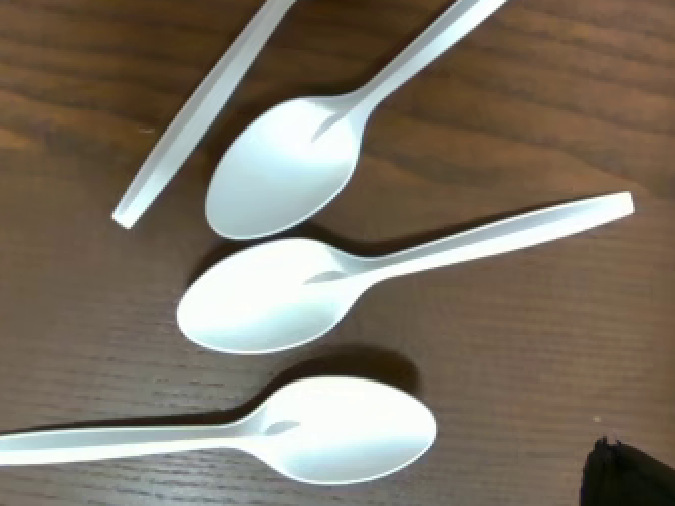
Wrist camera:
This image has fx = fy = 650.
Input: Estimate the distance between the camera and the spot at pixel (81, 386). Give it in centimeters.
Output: Looks like 22.4 cm.
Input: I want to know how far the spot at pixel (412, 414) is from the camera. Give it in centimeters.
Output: It's about 22.4 cm away.
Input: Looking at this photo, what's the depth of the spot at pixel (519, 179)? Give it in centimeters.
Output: 24.4 cm, roughly.
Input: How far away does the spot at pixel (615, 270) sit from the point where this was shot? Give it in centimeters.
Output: Roughly 24.9 cm from the viewpoint.
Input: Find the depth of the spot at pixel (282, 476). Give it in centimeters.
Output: Maybe 23.4 cm.
